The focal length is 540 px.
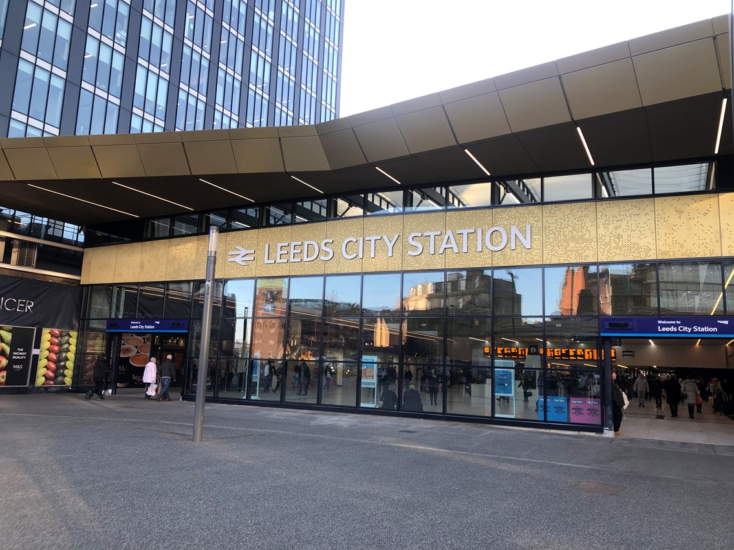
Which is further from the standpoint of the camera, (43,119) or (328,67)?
(328,67)

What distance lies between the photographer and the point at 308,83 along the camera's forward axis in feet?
190

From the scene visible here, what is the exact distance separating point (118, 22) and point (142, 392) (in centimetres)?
2506

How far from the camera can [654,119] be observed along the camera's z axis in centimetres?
1208

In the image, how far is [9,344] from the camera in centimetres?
2088

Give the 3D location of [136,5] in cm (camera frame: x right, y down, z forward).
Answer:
(-1563, -1831, 3672)

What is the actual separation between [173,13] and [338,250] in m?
31.6

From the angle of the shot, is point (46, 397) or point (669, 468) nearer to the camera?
point (669, 468)

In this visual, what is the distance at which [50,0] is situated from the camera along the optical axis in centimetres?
3036

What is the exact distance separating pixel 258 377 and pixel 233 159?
746 centimetres

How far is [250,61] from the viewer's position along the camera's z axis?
48.6 metres

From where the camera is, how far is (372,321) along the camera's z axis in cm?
1720

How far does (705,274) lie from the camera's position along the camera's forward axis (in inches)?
532

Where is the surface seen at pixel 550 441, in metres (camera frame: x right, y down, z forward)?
(4.21, 3.84, 12.44)

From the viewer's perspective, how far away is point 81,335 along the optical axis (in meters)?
23.4

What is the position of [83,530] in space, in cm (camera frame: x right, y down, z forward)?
(-267, 241, 509)

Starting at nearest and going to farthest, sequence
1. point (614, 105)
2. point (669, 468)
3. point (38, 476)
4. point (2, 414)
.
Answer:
point (38, 476), point (669, 468), point (614, 105), point (2, 414)

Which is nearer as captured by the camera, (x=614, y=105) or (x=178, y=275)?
(x=614, y=105)

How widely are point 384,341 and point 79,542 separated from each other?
12.5 meters

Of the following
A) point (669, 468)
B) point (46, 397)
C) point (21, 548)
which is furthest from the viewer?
point (46, 397)

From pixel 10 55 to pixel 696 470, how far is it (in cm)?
3378

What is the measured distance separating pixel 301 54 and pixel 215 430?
2038 inches

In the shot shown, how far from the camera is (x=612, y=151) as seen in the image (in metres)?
13.9
